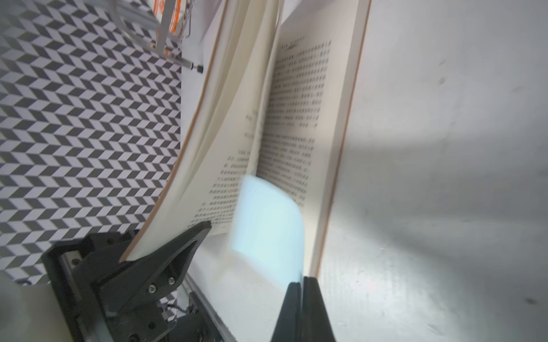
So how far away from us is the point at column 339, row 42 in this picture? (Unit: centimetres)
Looks like 14.8 centimetres.
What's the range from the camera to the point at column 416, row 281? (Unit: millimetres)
Maybe 104 millimetres.
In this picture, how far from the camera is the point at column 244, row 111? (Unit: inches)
About 5.7 inches from the camera.
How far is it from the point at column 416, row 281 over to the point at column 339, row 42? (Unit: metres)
I'd say 0.159 metres.
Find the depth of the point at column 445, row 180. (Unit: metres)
Estimated at 0.097 metres.
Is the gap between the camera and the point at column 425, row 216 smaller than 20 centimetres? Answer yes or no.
Yes.
